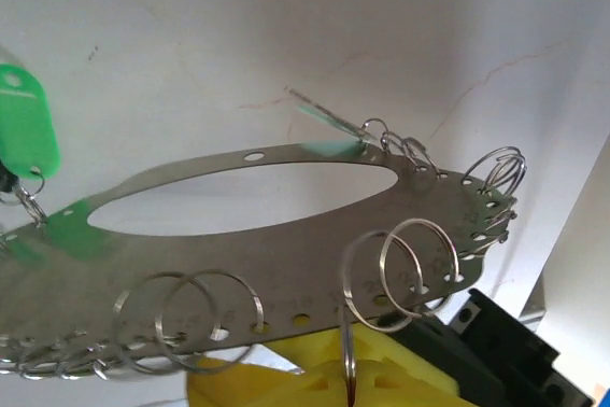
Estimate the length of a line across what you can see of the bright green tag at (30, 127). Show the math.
True span ≈ 4.7 cm
Endpoints: (30, 73), (30, 178)
Span in the image = 178 − 73 = 105 px
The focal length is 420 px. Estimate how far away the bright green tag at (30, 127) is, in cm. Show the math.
Depth = focal length × true span ÷ span in the image = 420 × 4.7 ÷ 105 = 18.8 cm
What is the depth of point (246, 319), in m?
0.100
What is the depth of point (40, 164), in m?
0.196
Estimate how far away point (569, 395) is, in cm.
12.1
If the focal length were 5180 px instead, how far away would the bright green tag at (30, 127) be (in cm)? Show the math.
Depth = focal length × true span ÷ span in the image = 5180 × 4.7 ÷ 105 = 231.9 cm
